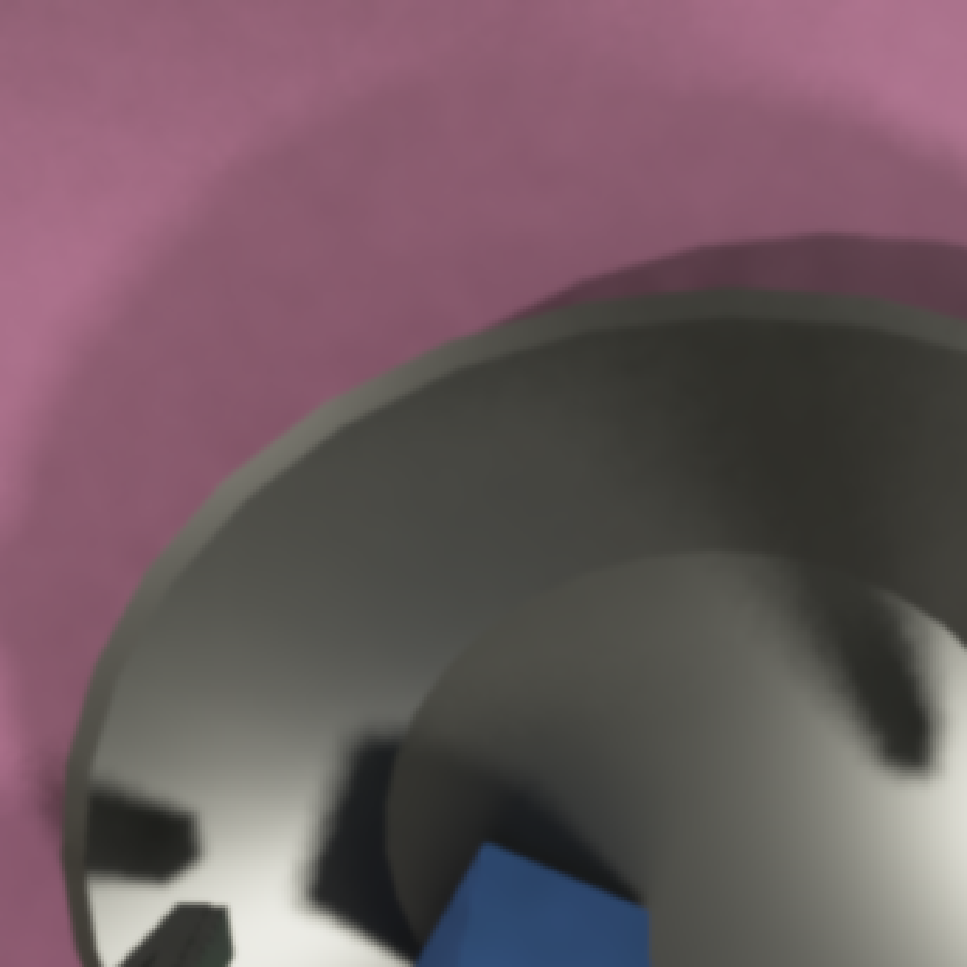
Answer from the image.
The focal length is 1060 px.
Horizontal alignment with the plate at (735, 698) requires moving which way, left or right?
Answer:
Right for the plate at (735, 698).
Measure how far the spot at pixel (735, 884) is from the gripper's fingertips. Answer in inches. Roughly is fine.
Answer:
1 in, roughly.
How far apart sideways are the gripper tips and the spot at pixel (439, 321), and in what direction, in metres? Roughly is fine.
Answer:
Best guess: 0.02 m to the left.
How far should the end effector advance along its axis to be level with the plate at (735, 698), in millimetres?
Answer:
Approximately 20 mm.
